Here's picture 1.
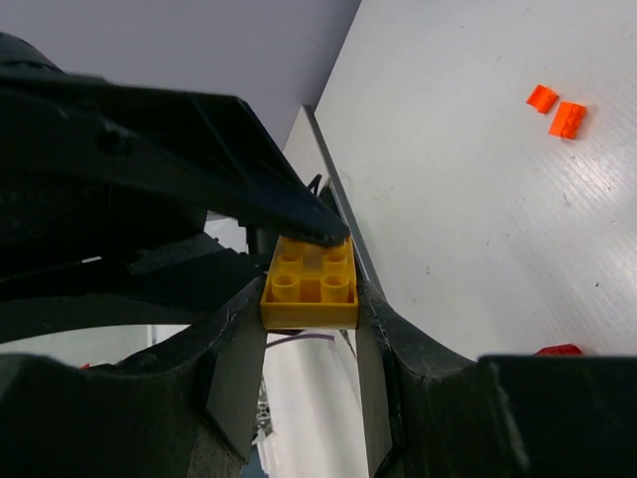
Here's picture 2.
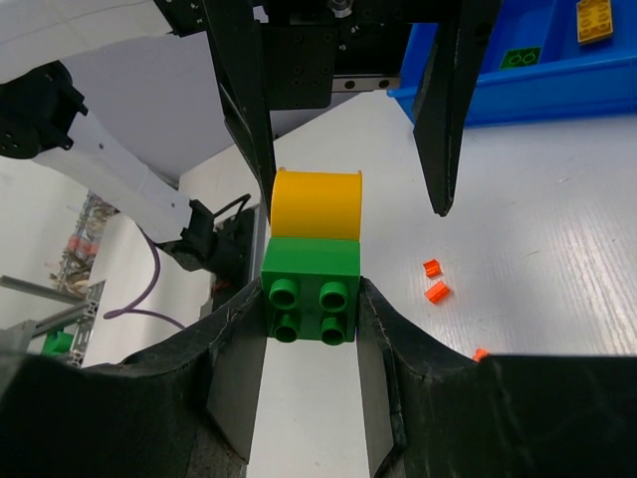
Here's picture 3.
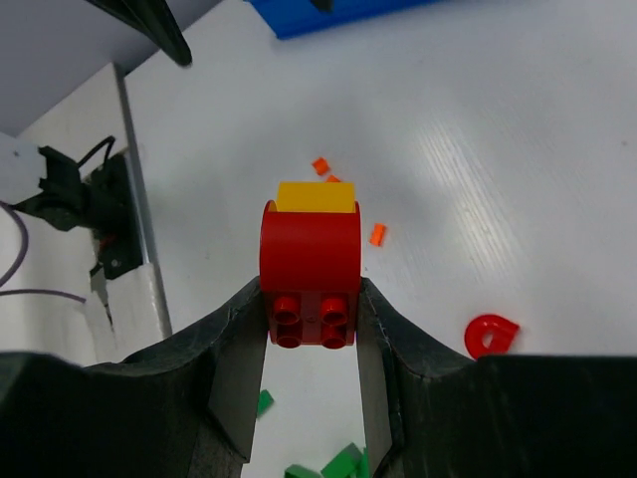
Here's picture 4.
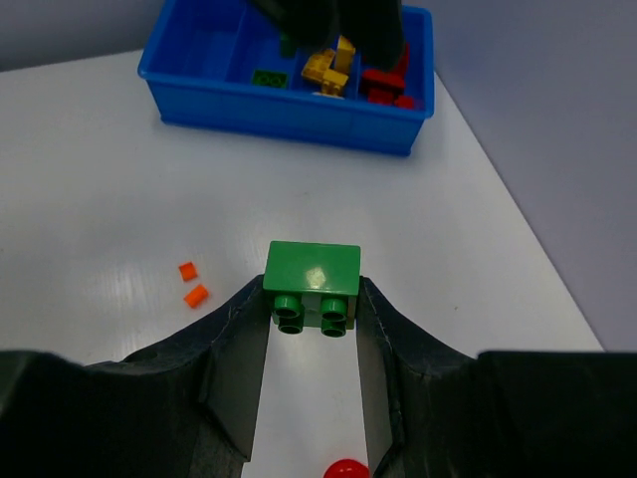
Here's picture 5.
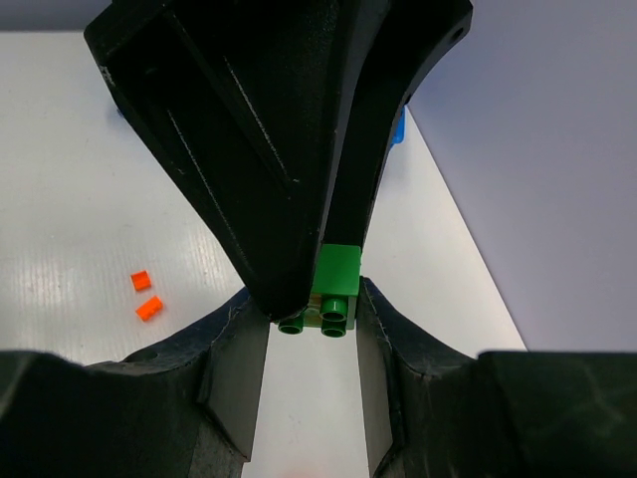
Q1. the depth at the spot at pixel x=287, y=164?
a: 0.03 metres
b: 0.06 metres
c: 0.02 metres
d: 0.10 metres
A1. d

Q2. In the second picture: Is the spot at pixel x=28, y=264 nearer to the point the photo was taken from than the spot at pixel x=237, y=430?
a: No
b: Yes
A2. a

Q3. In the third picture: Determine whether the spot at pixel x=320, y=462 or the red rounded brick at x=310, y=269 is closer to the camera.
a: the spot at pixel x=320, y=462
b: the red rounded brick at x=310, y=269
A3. b

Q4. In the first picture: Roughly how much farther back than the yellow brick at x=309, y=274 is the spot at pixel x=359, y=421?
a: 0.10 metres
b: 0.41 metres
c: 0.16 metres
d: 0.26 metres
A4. b

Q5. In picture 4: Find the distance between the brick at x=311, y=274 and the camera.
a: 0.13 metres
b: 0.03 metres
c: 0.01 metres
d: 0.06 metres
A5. a

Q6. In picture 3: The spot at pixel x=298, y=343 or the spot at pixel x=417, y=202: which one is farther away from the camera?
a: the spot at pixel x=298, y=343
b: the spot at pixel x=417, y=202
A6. b

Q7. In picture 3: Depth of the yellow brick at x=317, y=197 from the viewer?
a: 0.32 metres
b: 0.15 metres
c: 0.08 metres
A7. b

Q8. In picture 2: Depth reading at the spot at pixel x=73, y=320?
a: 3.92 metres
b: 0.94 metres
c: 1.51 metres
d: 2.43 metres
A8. b

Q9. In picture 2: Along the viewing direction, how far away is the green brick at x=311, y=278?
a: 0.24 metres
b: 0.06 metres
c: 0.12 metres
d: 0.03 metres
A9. c

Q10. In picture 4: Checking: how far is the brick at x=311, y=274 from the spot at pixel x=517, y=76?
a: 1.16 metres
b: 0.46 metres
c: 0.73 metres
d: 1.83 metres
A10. b

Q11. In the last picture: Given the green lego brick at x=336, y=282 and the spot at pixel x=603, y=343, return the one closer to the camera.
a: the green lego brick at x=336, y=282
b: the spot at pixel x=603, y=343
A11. a

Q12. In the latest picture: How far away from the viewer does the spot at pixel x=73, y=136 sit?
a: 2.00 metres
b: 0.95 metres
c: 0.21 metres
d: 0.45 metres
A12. d

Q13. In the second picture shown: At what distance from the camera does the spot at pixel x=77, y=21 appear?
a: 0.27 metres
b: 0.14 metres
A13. a

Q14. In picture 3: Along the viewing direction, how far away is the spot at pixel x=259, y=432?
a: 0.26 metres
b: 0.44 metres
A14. b

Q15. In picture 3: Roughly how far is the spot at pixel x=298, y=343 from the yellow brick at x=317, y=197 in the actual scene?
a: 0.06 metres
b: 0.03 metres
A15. a

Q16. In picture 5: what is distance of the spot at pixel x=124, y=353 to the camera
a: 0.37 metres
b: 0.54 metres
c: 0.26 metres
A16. a

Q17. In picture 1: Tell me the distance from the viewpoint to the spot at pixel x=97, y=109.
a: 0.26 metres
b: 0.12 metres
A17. b

